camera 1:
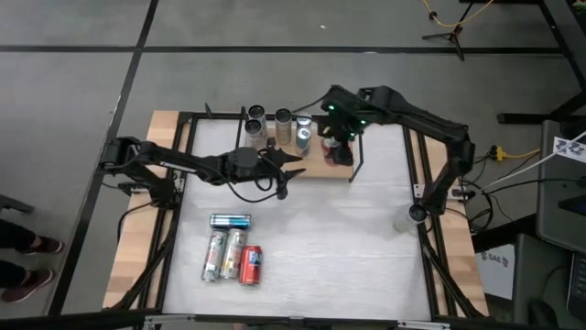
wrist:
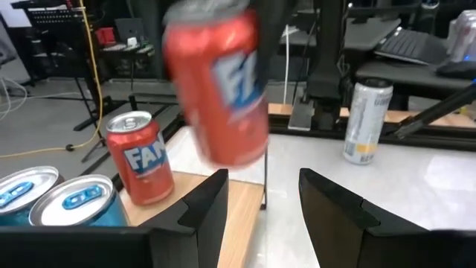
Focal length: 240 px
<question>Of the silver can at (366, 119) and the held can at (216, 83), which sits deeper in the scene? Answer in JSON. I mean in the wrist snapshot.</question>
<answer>{"result": "silver can"}</answer>
